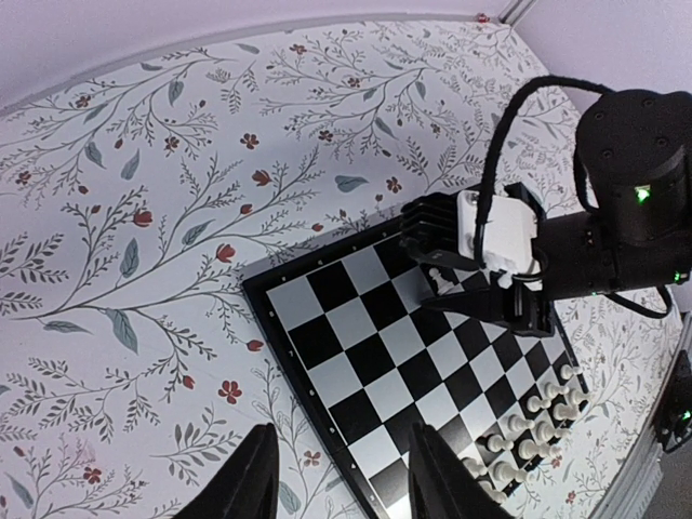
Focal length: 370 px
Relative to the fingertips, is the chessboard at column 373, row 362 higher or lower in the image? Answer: higher
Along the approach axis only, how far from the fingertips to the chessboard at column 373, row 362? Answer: approx. 14.7 cm
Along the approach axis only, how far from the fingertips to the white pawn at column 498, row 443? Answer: approx. 11.5 cm
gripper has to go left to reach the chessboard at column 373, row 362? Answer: no
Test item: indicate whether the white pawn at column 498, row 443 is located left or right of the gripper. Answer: right
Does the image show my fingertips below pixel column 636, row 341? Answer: yes
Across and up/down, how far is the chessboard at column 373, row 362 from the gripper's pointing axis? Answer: right by 2.2 cm and down by 10.4 cm
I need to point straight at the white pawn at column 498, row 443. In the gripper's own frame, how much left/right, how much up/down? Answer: right by 13.6 cm and down by 18.1 cm
